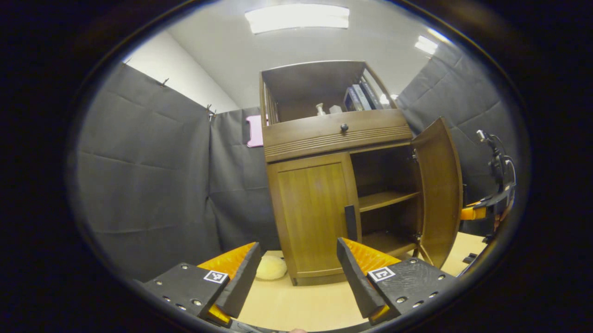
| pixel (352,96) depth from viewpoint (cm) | 42.8 |
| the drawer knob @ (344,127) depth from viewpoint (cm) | 30.0 |
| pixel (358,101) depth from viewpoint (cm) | 41.7 |
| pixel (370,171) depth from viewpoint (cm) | 50.3 |
